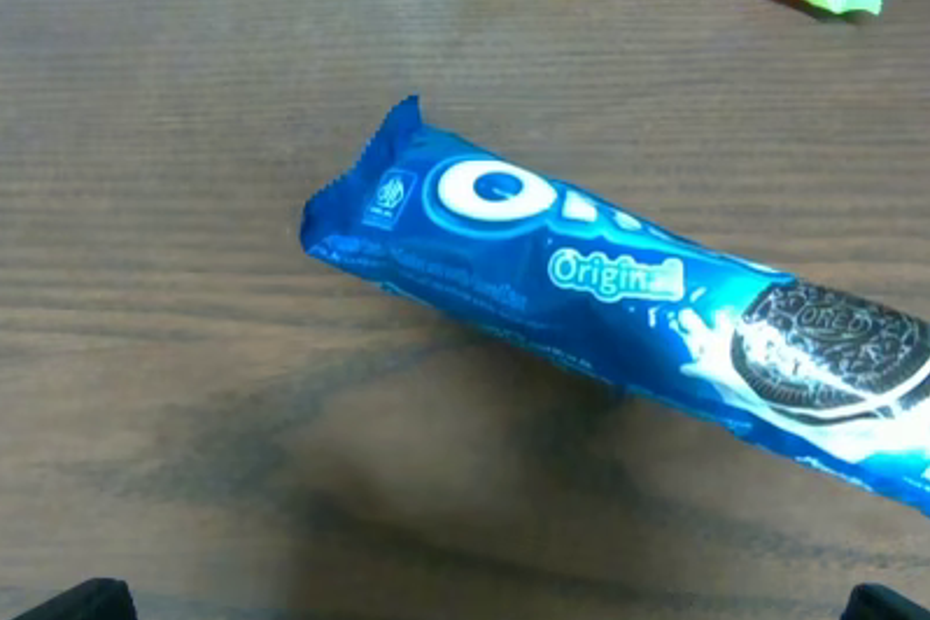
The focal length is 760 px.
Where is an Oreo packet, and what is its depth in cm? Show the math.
Position in the image: (870, 392)
Edges: (664, 398), (725, 255)
Size in pixels = √((725 − 664)² + (398 − 255)²) = 155 px
Actual size ≈ 3.7 cm
Distance = focal length × actual size / size in pixels = 760 × 3.7 / 155 = 18.1 cm
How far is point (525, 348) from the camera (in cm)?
21.4
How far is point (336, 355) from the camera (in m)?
0.215
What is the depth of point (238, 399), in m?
0.211
